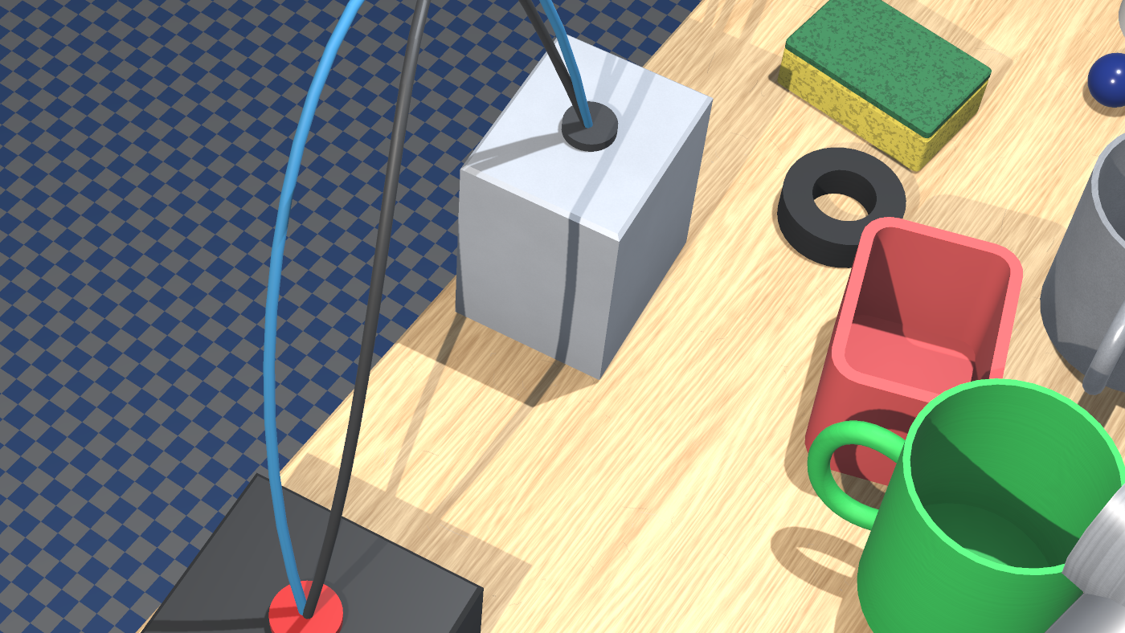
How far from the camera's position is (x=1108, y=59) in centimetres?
107.7

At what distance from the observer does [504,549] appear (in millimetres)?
920

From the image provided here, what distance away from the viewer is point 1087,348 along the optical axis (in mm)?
980

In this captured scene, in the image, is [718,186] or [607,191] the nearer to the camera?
[607,191]

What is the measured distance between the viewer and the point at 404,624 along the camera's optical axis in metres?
0.840

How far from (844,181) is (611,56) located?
162 millimetres

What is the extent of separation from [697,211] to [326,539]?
333 mm

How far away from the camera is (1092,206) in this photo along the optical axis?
937 millimetres

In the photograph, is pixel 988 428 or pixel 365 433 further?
pixel 365 433

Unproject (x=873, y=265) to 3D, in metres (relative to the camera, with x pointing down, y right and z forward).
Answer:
(-0.024, 0.145, 0.968)

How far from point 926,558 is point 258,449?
3.722 ft

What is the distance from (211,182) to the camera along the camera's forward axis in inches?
81.05

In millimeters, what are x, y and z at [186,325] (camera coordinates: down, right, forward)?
(9, -355, 1960)

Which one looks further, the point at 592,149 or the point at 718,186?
the point at 718,186

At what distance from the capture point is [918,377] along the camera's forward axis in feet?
3.226

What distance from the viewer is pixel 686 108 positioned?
0.926 meters

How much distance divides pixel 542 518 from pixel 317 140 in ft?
4.008
